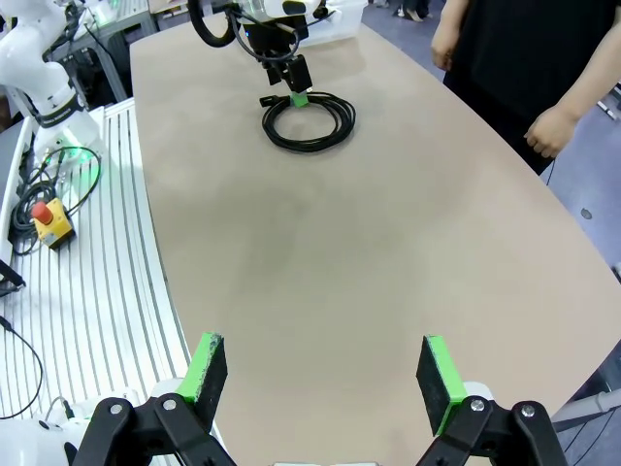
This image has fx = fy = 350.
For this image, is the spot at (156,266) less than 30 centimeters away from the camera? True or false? false
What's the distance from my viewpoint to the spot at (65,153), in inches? 28.8
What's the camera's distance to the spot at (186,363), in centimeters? 51.5
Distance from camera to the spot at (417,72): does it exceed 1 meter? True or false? false
